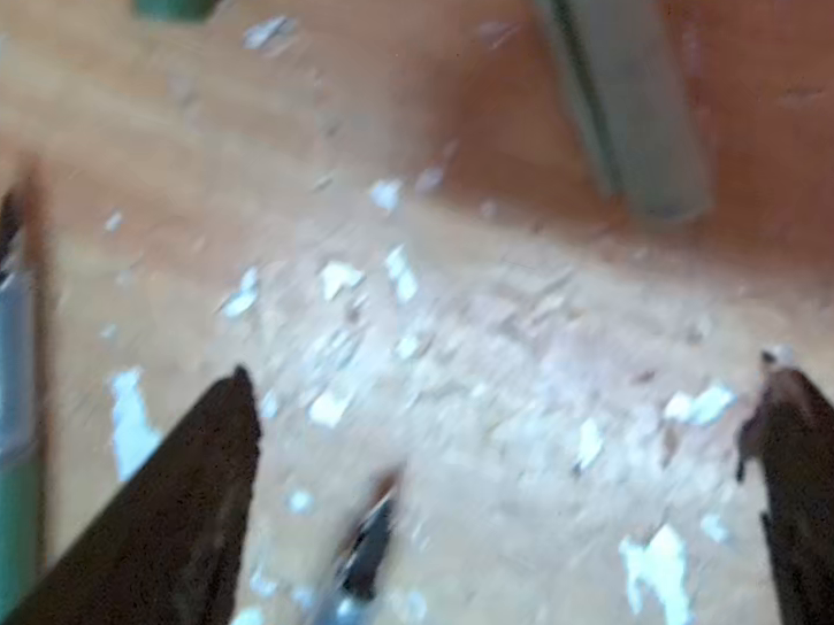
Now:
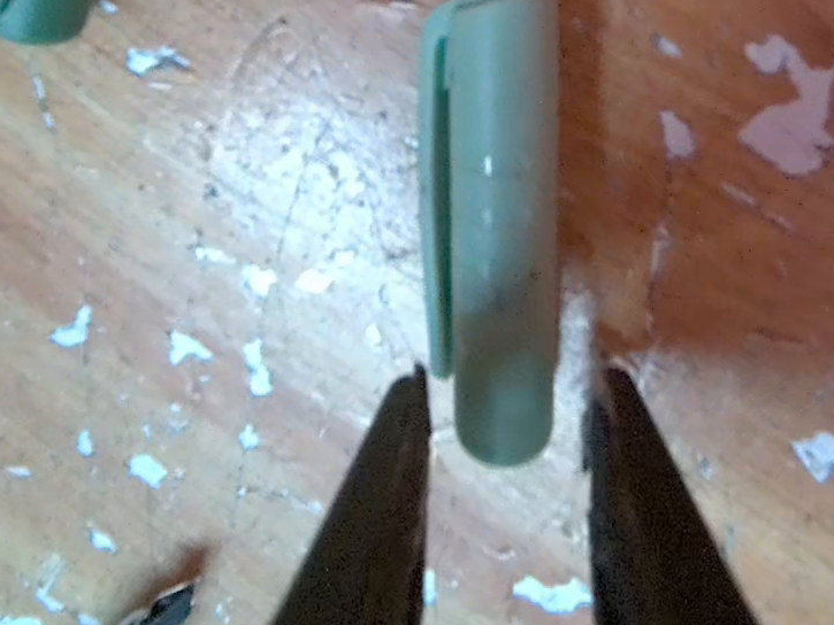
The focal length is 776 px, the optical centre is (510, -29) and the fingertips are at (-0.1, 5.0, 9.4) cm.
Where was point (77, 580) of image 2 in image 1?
[285, 553]
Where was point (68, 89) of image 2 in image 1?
[205, 79]
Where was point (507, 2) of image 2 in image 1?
out of view
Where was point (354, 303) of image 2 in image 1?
[467, 186]
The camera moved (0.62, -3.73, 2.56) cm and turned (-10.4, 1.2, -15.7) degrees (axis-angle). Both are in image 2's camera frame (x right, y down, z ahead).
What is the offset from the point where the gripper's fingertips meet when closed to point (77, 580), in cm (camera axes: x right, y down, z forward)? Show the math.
Same point in image 1: (285, 553)
Lens distortion: small
With the camera's turn undone = (285, 553) rotated by (10.4, -1.2, 15.7) degrees = (173, 289)
Shift in y = 289 - 580 = -291 px
Pixels from centre = 289 - (-29) = 318 px
Depth = (focal length * move down - pixels from centre * move ahead) / shift = (776 * (-3.73) - 318 * 2.56) / (-291) = (-2894.48 - 814.08) / (-291) = -3708.56 / (-291) = 12.7 cm
Right of the camera ≈ -7.1 cm
Down from the camera ≈ 9.4 cm
From the fingertips = (right, down, depth) - fingertips = (-7.1, 9.4, 12.7) - (-0.1, 5.0, 9.4) = (-7.0, 4.4, 3.3) cm
Between the fingers? no
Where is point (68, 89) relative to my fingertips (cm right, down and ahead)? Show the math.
Same point in image 1: (205, 79)
Lens distortion: small
With the camera's turn undone = (205, 79) rotated by (10.4, -1.2, 15.7) degrees = (187, -150)
Shift in y = -150 - 89 = -239 px
Pixels from centre = -150 - (-29) = -121 px
Depth = (focal length * move down - pixels from centre * move ahead) / shift = (776 * (-3.73) - (-121) * 2.56) / (-239) = (-2894.48 - (-309.76)) / (-239) = -2584.72 / (-239) = 10.8 cm
Right of the camera ≈ -6.1 cm
Down from the camera ≈ 1.5 cm
From the fingertips = (right, down, depth) - fingertips = (-6.1, 1.5, 10.8) - (-0.1, 5.0, 9.4) = (-6.0, -3.5, 1.4) cm
Between the fingers? no
